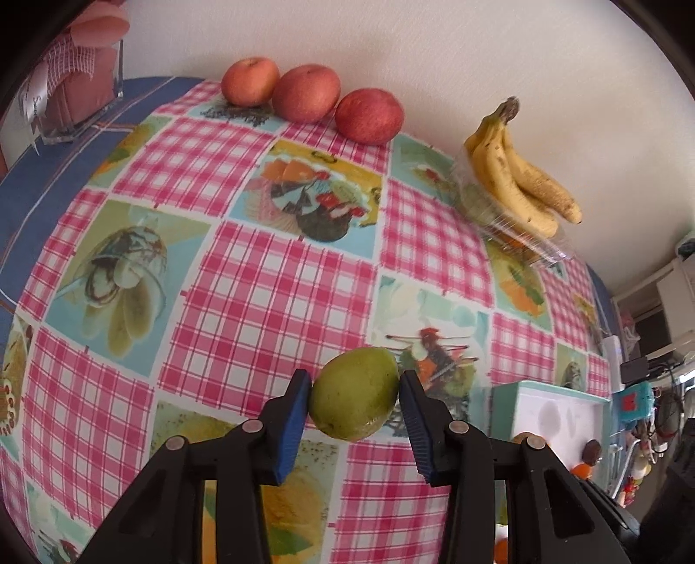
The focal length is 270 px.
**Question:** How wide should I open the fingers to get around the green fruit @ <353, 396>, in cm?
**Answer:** 3.6

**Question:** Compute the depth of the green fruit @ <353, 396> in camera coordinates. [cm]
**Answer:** 10.2

